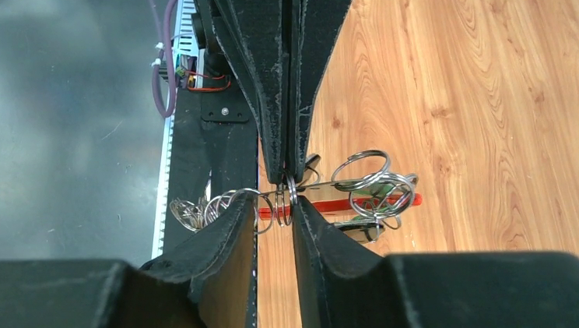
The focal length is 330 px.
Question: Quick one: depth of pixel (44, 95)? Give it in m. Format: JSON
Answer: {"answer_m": 0.453}

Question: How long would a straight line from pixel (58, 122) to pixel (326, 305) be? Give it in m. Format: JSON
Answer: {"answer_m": 0.505}

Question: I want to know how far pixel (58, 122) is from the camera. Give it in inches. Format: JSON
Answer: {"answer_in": 17.5}

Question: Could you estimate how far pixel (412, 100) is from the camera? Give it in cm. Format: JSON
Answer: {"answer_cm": 52.8}

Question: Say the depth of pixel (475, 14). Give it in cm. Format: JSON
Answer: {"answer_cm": 59.9}

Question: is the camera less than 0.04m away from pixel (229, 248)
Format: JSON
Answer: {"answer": false}

